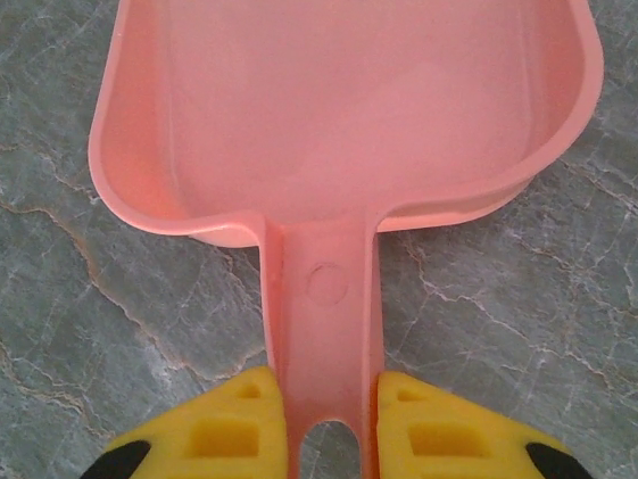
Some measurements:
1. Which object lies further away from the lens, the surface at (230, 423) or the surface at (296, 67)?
the surface at (296, 67)
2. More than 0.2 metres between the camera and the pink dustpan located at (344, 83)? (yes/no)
no
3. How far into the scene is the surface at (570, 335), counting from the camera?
0.133 metres
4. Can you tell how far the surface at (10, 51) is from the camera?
0.187 metres
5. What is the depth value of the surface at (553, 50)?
0.119 metres
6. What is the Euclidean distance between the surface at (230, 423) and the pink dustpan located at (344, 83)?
0.110 metres
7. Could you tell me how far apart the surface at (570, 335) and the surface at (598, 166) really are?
0.056 metres
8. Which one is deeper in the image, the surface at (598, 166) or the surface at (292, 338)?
the surface at (598, 166)
